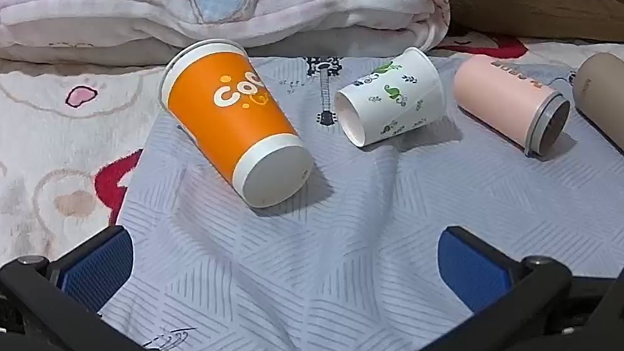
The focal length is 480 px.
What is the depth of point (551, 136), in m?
0.412
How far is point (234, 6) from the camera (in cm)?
53.0
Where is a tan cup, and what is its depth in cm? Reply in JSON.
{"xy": [621, 105], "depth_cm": 39.7}
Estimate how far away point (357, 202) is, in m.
0.361
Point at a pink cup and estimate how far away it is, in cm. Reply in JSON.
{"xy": [509, 105], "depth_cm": 41.2}
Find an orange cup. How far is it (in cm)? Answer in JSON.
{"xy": [233, 118], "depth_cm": 35.6}
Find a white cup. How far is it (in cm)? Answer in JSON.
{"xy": [393, 105], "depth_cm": 39.5}
